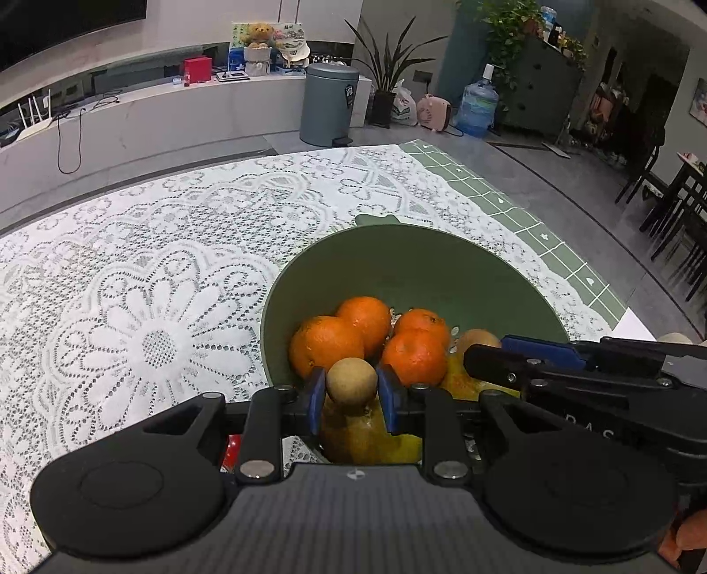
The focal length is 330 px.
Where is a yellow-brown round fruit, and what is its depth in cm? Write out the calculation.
Location: (352, 379)
Edge pixels: (351, 357), (351, 406)
Apparent span = 406 - 357 = 49 px
Physical span ≈ 2.3 cm
Depth = focal length · physical span / apparent span = 330 · 2.3 / 49 = 15.5 cm
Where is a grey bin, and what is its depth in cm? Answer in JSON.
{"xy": [330, 86], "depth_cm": 127.0}
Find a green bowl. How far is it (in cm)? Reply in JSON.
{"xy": [406, 266], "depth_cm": 25.6}
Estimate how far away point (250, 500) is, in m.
0.050
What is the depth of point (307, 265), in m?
0.205
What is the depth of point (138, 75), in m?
1.113
